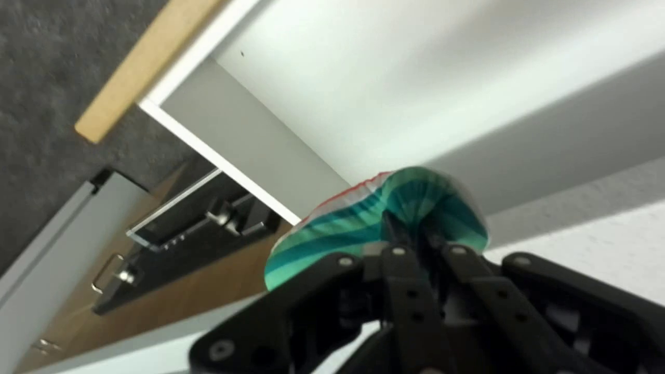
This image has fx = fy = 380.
camera range to the spot at (265,243): 49.4 cm
farther of the spot at (18,206) and the spot at (129,288): The spot at (18,206)
depth of the spot at (306,144): 41.5 cm
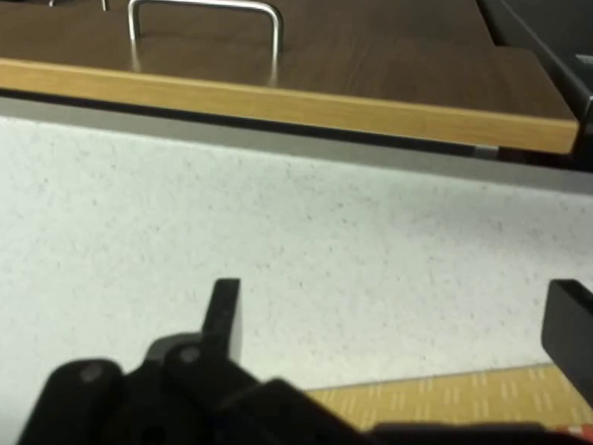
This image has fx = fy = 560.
camera range to the spot at (161,134): 29.9 cm
farther of the spot at (105,422) and the spot at (371,327): The spot at (371,327)
depth of the spot at (48,270): 35.6 cm
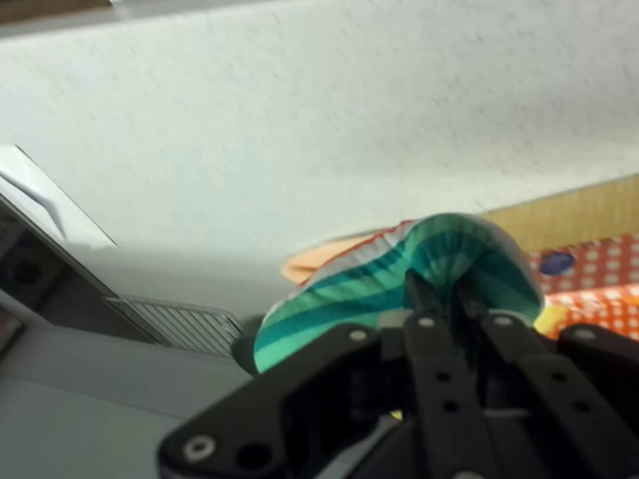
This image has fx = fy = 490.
camera range to the spot at (400,189): 35.6 cm
farther of the spot at (314,253) and the spot at (638,136): The spot at (314,253)
depth of the spot at (455,303): 14.7 cm
